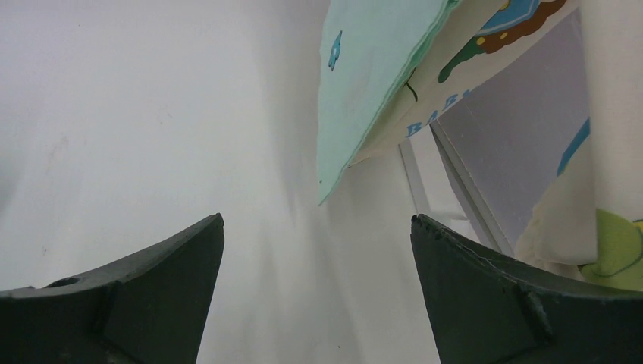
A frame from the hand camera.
<question>Work out how far the point at x=409, y=49 is from the camera's viewpoint. Measure in centimeters. Use a full sentence.</question>
<answer>Looking through the camera, the point at x=409, y=49 is about 12.0 centimeters away.</answer>
<question>What depth does the camera see the point at x=194, y=255 at, in centimeters? Use a full sentence.</question>
<answer>The picture puts the point at x=194, y=255 at a depth of 11.3 centimeters.</answer>
<question>What's nearer the camera in this picture, the point at x=112, y=128 or the point at x=551, y=134? Use a full sentence.</question>
<answer>Between the point at x=112, y=128 and the point at x=551, y=134, the one that comes first in depth is the point at x=112, y=128.</answer>
